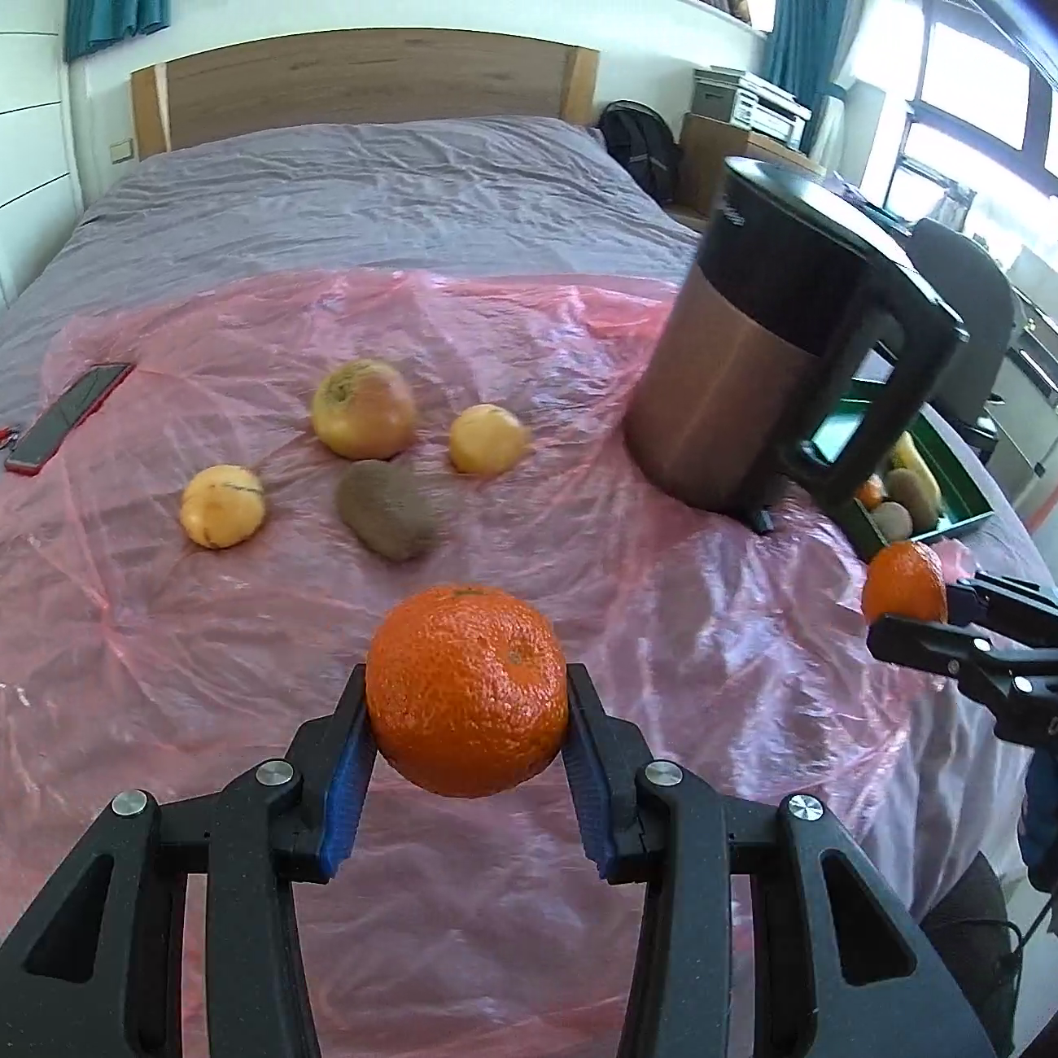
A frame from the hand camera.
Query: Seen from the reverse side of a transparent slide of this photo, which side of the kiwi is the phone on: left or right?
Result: Right
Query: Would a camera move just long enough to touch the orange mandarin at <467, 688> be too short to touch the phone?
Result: Yes
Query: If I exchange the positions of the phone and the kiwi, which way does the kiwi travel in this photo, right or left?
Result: Left
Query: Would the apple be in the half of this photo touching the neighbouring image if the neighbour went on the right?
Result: No
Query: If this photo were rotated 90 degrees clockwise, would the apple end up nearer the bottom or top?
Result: Top
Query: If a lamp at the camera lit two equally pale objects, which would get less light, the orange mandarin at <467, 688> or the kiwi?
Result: The kiwi
